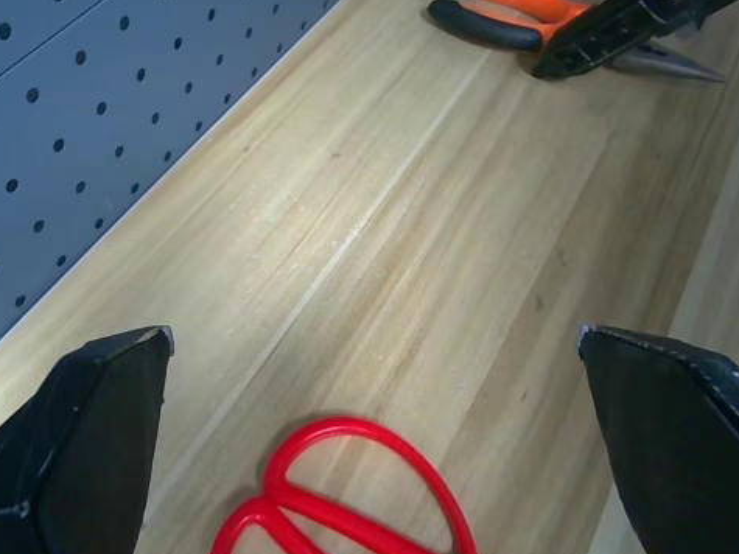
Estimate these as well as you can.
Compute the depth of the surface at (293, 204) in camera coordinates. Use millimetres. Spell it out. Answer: Two hundred eighty-four millimetres
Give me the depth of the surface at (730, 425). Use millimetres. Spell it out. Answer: Seventy-two millimetres
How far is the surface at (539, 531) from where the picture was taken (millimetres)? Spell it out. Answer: Two hundred nineteen millimetres
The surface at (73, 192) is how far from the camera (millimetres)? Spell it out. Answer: Two hundred thirty-six millimetres
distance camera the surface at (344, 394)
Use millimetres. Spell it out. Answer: Two hundred thirty-nine millimetres
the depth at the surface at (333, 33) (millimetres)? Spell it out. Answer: Three hundred forty-eight millimetres
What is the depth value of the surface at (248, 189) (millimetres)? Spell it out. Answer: Two hundred eighty-six millimetres
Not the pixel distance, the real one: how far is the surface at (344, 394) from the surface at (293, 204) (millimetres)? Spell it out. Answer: Ninety-five millimetres
